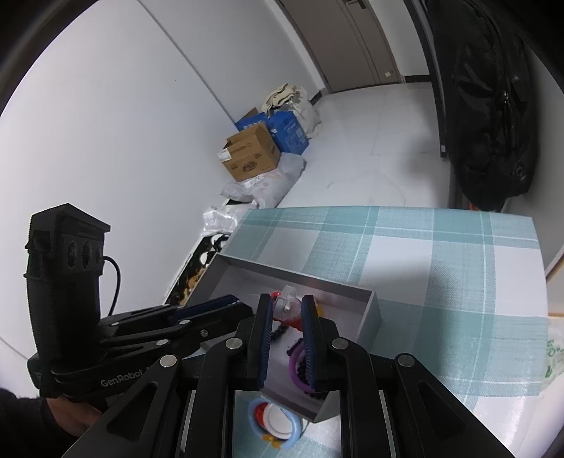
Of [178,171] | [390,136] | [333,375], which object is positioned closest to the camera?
[333,375]

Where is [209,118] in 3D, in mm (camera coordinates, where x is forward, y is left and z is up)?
(1026, 439, 714)

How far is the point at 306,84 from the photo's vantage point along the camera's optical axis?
175.8 cm

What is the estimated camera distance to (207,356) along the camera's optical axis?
0.068 metres

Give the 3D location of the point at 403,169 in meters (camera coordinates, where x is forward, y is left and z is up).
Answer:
(0.839, -0.522, 0.336)

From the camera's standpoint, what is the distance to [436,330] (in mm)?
142

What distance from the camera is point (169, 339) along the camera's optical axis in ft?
0.333

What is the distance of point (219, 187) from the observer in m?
1.157

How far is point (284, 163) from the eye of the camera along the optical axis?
1.099 m

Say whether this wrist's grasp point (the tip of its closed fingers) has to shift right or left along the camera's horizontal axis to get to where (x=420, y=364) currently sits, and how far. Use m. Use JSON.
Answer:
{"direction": "right", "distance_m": 0.046}

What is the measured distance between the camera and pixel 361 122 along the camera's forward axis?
4.146 ft

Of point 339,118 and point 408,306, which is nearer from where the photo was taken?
point 408,306

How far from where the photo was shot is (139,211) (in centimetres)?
82.1

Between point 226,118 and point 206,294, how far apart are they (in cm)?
123.4

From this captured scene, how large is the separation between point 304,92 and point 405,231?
149.3 centimetres

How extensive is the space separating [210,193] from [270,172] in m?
0.353

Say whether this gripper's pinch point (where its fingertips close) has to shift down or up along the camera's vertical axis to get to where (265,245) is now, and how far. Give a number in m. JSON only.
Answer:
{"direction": "up", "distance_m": 0.035}

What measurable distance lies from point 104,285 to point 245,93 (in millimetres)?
1411

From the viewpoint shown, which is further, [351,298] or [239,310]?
[351,298]

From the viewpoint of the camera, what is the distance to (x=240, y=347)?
0.074 meters

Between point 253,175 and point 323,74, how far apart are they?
1.703 metres

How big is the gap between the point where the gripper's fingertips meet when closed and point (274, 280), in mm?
89

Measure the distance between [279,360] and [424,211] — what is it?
22.7 cm

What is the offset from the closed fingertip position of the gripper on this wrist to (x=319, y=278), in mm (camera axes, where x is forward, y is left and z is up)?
(30, -23, 11)

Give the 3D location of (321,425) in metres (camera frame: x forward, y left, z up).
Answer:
(0.135, -0.029, -0.153)

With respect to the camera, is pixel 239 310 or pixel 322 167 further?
pixel 322 167

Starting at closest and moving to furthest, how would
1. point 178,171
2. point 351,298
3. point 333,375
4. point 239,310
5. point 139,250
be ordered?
1. point 333,375
2. point 239,310
3. point 351,298
4. point 139,250
5. point 178,171
